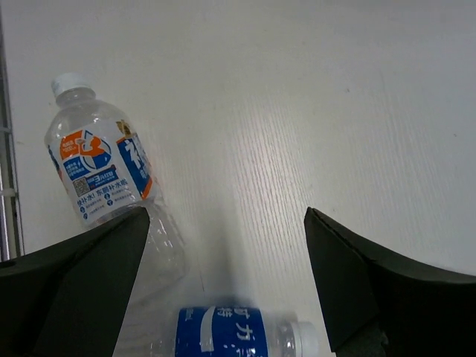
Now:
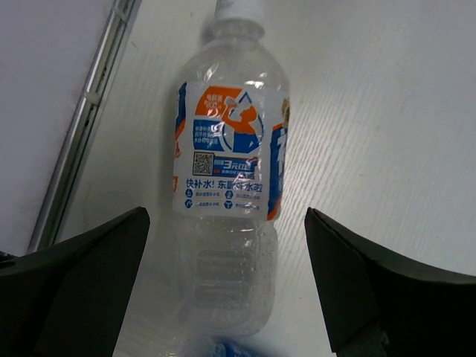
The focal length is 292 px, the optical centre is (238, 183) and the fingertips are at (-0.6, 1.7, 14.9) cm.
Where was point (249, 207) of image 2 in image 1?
[125, 196]
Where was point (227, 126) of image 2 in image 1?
[85, 156]
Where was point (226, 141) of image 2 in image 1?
[89, 165]
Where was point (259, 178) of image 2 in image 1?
[121, 176]
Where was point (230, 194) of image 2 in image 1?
[107, 195]
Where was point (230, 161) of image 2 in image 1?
[98, 176]
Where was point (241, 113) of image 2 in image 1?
[90, 144]
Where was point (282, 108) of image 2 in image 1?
[120, 128]
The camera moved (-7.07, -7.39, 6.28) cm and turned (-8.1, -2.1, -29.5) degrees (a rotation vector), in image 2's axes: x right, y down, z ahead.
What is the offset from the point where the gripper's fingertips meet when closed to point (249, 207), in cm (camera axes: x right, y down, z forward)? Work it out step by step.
In image 1: (125, 196)
Lens distortion: small
Without the rotation = (125, 196) rotated by (8.1, 2.1, 29.5) degrees = (154, 101)
Disparity in y = 101 - 207 = -106 px
Pixels from centre = 101 - 183 = -82 px
Depth = (focal length * move down - pixels from centre * move ahead) / disparity = (292 * (-7.39) - (-82) * 6.28) / (-106) = (-2157.88 - (-514.96)) / (-106) = -1642.92 / (-106) = 15.5 cm
Right of the camera = (x - centre x) * depth / focal length = (249 - 238) * 15.5 / 292 = 0.6 cm
Down from the camera = (y - centre y) * depth / focal length = (207 - 183) * 15.5 / 292 = 1.3 cm
From the fingertips = (right, down, depth) - fingertips = (0.6, 1.3, 15.5) - (-0.6, 1.7, 14.9) = (1.2, -0.4, 0.6) cm
If I closed now, would that point be between the fingertips? maybe
